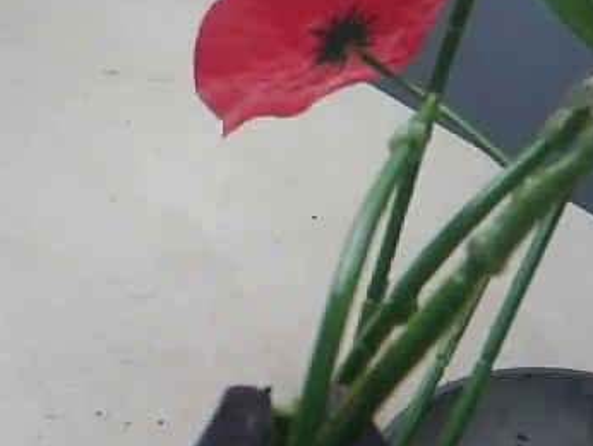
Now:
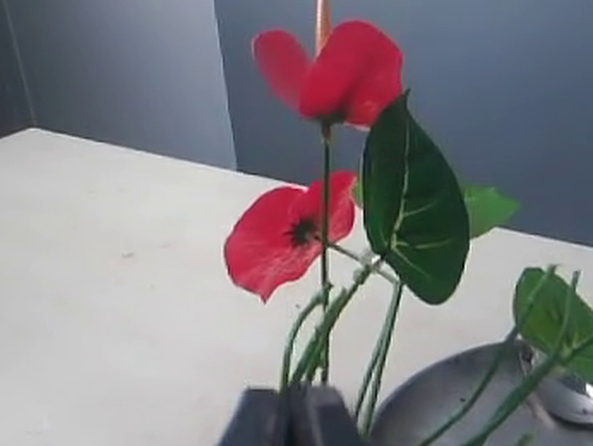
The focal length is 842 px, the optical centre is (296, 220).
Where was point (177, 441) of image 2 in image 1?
[85, 342]
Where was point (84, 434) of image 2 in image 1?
out of view
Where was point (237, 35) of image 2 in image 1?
out of view
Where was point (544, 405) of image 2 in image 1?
out of view
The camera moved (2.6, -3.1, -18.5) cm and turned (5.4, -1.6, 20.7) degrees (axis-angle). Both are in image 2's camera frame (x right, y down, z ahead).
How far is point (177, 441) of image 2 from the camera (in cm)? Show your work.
Same point in image 1: (85, 342)
Lens distortion: small
With the camera's turn undone = (85, 342) rotated by (-5.4, 1.6, -20.7) degrees = (177, 486)
Disparity in y = 486 - 441 = 45 px
Pixels from centre = 486 - 220 = 266 px
Depth = (focal length · move down - pixels from centre · move ahead) / disparity = (842 · (-3.1) - 266 · (-18.5)) / 45 = (-2610.2 - (-4921)) / 45 = 2310.8 / 45 = 51.4 cm
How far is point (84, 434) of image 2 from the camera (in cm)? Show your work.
Same point in image 1: out of view, so can't triangulate
Estimated depth ≈ 52.1 cm
